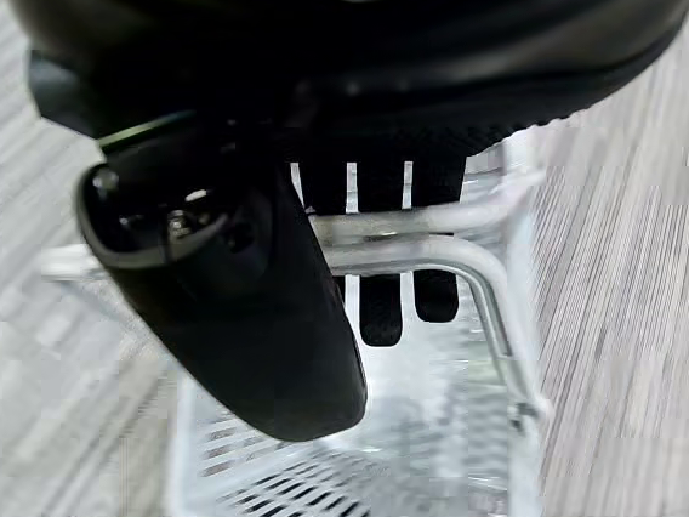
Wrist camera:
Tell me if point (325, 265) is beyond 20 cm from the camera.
No
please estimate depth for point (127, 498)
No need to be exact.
54 cm
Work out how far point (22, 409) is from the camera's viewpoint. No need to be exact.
60 cm
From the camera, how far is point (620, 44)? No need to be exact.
5 cm
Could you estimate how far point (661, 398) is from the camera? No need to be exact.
60 cm
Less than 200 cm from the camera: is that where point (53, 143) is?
Yes
